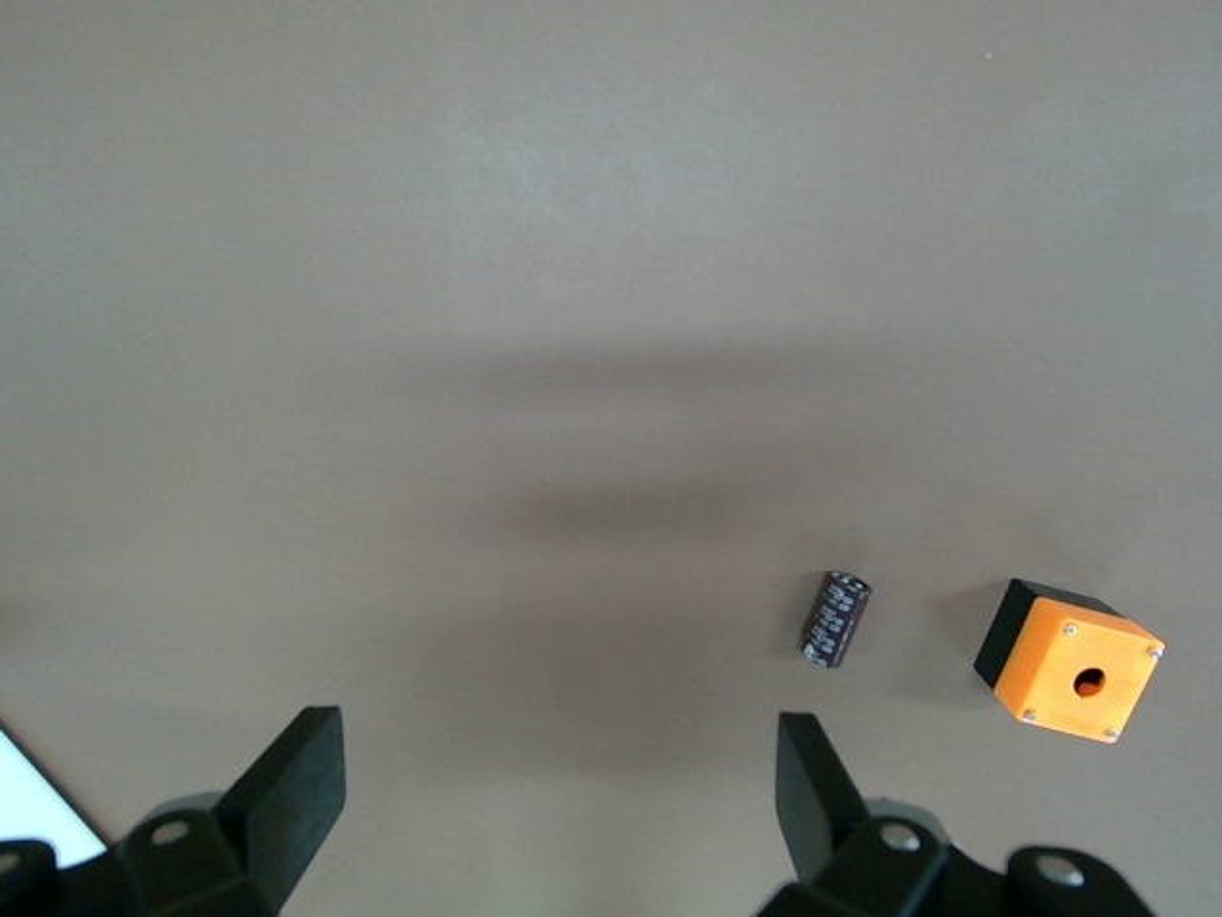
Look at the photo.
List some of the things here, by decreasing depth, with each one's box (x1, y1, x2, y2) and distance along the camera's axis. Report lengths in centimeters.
- black cylindrical capacitor: [802, 571, 873, 669], 50.5 cm
- orange and black box: [974, 579, 1165, 743], 47.2 cm

